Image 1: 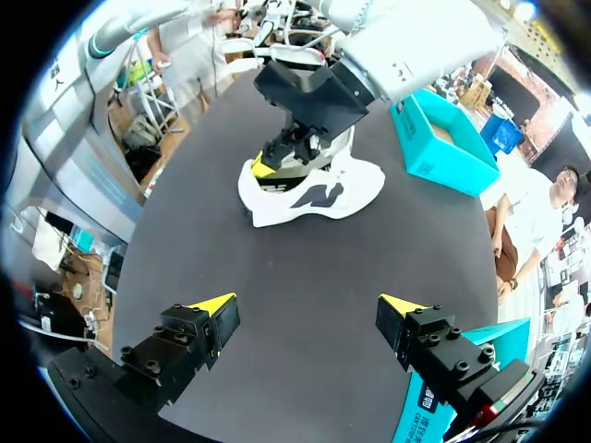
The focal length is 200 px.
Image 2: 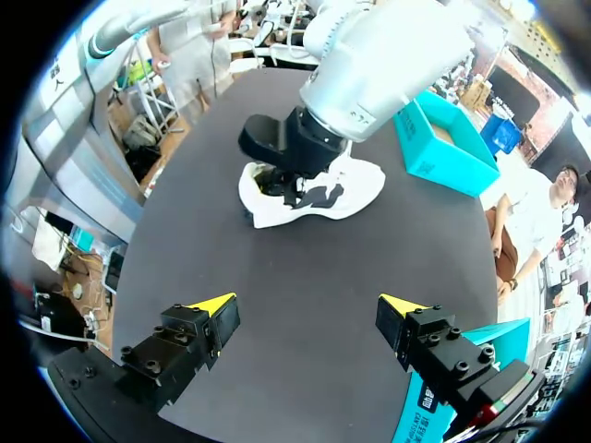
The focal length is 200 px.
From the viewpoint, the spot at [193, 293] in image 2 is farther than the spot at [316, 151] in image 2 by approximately 7.9 cm.
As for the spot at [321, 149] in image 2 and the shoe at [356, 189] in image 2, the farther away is the shoe at [356, 189] in image 2.
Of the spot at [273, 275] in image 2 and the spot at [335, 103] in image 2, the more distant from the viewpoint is the spot at [273, 275] in image 2.
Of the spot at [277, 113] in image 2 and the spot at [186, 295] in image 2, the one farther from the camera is the spot at [277, 113] in image 2.
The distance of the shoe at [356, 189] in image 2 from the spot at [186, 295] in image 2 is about 37.4 cm.
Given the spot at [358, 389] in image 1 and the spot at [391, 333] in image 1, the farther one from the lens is the spot at [358, 389] in image 1.
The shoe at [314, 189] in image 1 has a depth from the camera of 30.7 cm.
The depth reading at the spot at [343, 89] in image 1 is 15.3 cm.
